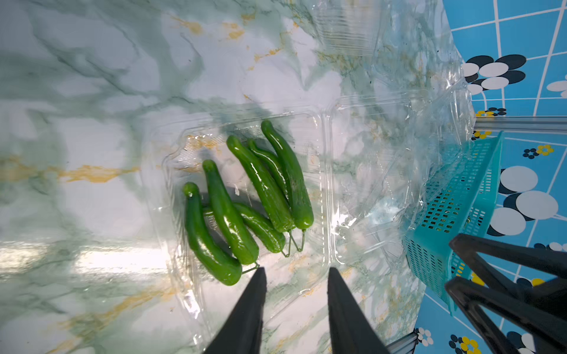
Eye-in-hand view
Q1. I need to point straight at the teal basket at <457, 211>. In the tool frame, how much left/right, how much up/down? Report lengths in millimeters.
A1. right: 311 mm and down: 153 mm

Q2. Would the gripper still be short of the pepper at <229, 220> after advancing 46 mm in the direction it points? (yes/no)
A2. yes

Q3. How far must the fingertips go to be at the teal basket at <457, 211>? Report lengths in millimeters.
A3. 419 mm

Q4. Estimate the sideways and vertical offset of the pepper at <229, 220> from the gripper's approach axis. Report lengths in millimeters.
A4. left: 54 mm and down: 27 mm

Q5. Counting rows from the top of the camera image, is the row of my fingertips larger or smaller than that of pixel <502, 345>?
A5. smaller

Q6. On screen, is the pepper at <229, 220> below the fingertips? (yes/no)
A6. no

